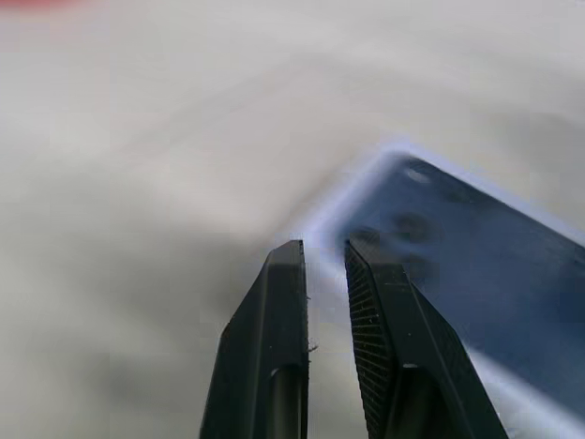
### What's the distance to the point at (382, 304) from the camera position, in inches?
3 in.

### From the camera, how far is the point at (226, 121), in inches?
That's 9 in.

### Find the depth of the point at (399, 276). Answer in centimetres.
The point at (399, 276) sits about 7 cm away.

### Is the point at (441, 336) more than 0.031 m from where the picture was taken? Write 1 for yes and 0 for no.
1

